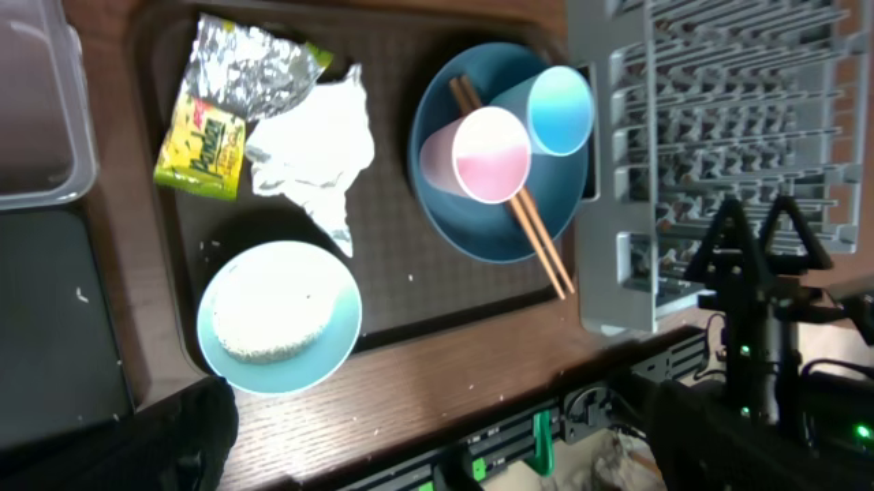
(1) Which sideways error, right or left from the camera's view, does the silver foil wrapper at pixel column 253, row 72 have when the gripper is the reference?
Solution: Left
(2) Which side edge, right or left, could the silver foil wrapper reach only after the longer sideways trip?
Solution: Right
